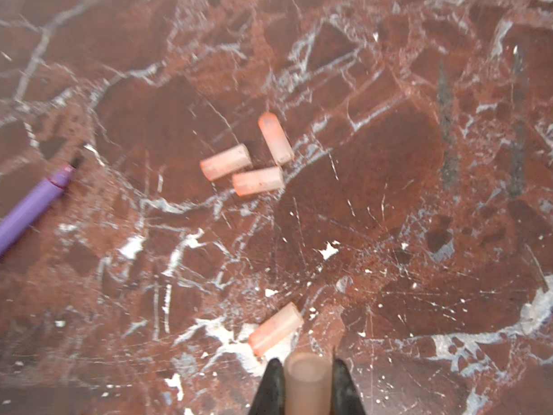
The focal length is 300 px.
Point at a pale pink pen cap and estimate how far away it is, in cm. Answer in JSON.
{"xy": [284, 322], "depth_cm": 20.1}
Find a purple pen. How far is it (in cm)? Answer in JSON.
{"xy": [48, 190], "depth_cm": 25.5}
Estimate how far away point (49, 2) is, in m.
0.33
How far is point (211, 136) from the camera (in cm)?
25.3
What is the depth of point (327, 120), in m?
0.24
